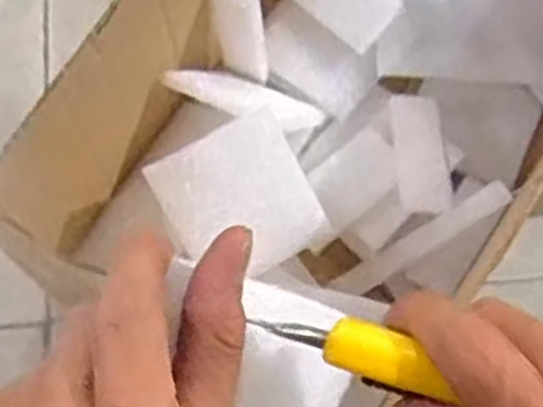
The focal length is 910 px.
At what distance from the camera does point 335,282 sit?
0.583m

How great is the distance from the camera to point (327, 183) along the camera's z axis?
56.3 cm

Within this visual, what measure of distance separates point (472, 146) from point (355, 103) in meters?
0.082

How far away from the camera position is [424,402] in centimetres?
26.3

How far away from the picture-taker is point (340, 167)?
22.29 inches

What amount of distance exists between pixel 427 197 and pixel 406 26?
12.0cm

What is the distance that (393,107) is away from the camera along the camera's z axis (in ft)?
1.889

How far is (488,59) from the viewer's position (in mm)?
607

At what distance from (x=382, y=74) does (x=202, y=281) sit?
1.207 feet

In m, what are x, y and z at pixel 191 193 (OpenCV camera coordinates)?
(-0.044, -0.005, 0.507)

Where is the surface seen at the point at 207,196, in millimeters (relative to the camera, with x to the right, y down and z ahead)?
(-35, -4, 509)

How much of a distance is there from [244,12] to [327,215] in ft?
0.427

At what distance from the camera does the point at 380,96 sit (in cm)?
58.5

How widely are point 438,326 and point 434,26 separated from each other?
374mm

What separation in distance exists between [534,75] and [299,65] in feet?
0.509

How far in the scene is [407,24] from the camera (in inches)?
23.27

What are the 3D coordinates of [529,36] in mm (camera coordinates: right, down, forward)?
(169, -109, 602)

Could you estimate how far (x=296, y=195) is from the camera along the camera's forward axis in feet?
1.710
